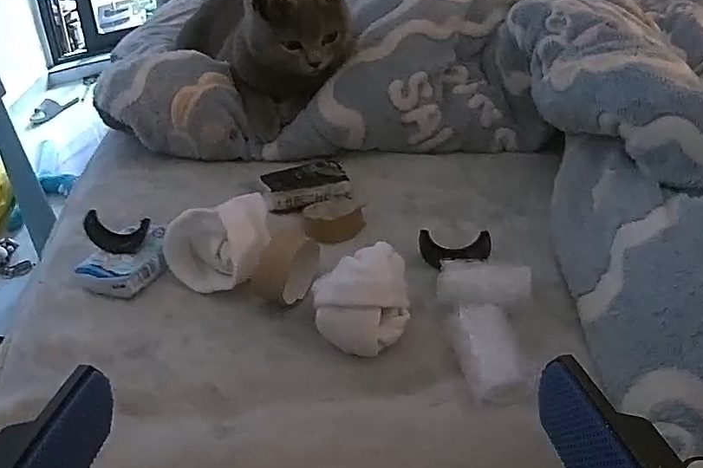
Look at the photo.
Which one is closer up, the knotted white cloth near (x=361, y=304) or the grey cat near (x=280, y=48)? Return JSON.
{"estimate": "knotted white cloth"}
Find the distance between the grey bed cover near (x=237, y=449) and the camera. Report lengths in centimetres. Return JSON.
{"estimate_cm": 25.4}
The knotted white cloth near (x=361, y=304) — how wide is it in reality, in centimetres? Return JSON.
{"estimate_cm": 5.5}
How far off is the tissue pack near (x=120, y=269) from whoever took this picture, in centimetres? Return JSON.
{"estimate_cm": 36.1}
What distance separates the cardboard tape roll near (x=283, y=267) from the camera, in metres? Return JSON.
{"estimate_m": 0.324}
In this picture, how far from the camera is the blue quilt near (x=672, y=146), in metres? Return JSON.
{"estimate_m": 0.280}
